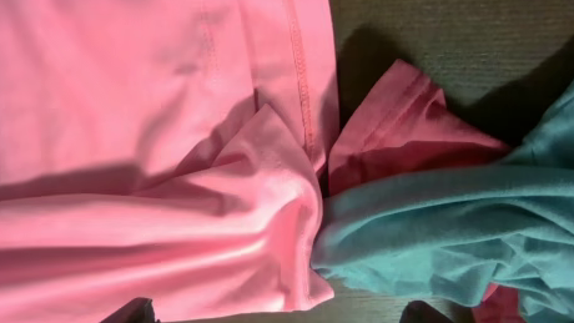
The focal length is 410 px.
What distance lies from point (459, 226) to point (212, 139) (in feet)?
0.417

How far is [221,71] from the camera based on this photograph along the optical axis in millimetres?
200

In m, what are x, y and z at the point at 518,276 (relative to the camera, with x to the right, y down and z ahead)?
(0.113, 0.056, 0.198)

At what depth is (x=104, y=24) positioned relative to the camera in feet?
0.627

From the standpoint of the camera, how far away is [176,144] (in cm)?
21.4

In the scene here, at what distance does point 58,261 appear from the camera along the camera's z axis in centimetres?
22.9

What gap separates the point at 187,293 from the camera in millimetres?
228

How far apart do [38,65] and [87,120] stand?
0.113 ft

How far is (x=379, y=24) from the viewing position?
0.192 metres

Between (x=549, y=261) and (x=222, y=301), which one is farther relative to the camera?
(x=222, y=301)

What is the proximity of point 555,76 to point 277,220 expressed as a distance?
156 millimetres

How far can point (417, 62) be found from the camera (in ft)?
0.654

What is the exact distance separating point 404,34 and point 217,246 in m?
0.143

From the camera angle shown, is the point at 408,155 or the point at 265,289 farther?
the point at 265,289

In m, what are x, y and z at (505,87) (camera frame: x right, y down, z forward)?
(0.109, -0.037, 0.204)

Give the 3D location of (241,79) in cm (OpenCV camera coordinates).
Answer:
(-2.3, -4.1, 20.1)

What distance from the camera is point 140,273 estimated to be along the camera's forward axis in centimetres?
22.3

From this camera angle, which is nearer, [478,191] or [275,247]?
[478,191]

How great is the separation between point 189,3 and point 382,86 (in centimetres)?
9.7

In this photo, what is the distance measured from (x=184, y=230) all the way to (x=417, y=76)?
13.7 centimetres

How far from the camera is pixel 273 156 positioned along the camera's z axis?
0.660ft
